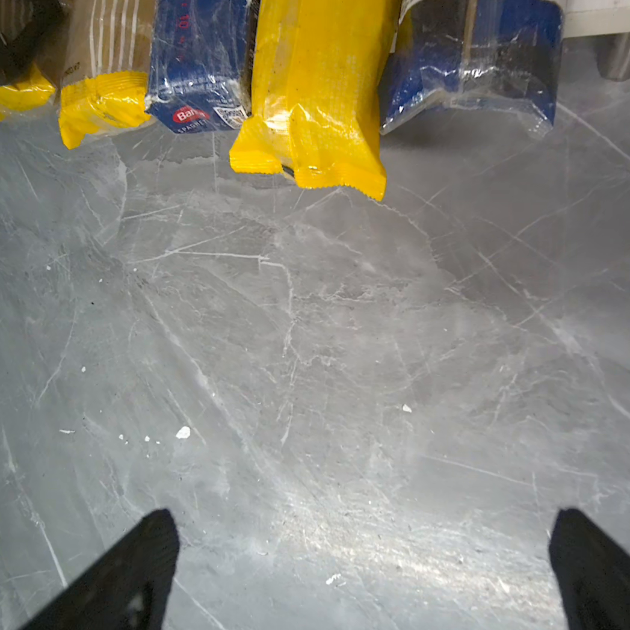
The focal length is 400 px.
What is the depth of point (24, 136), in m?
0.416
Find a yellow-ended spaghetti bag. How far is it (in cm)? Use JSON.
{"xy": [329, 8], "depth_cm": 19.5}
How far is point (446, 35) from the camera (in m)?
0.176
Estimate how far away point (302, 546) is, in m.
0.269
